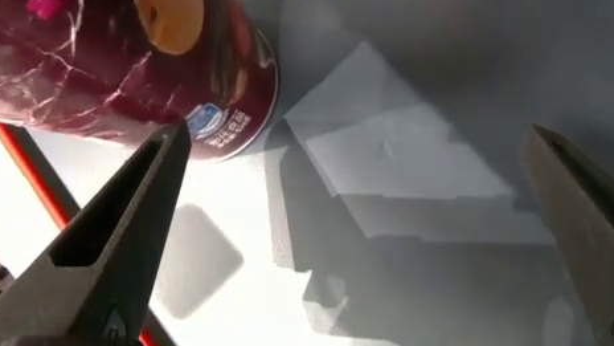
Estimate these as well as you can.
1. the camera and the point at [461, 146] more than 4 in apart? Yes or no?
yes
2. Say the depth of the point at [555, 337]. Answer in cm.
16.0
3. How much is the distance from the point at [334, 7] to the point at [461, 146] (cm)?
8.3
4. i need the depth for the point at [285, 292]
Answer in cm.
18.0
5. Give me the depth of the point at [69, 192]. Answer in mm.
199
